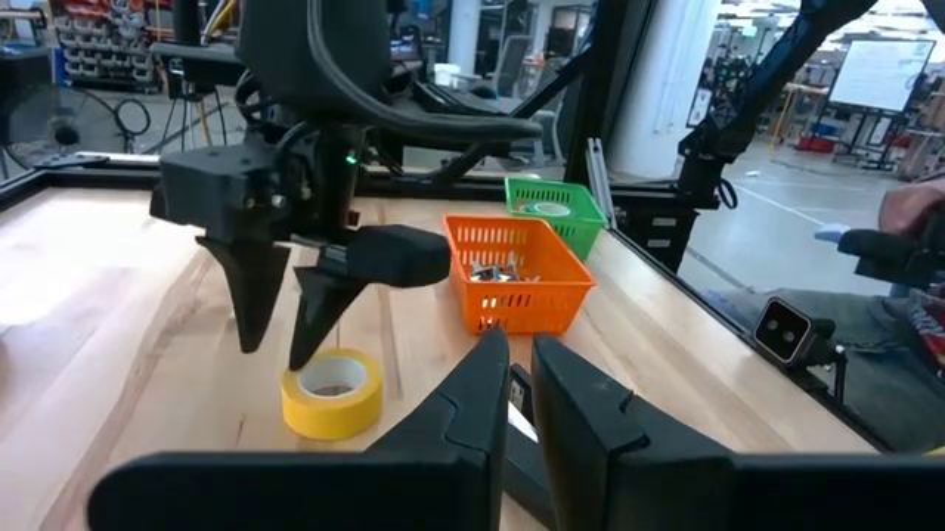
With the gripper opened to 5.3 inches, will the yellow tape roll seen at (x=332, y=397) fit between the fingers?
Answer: Yes.
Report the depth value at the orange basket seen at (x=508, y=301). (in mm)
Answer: 386 millimetres from the camera.
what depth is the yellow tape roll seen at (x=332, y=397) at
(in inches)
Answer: Roughly 11.4 inches from the viewpoint.
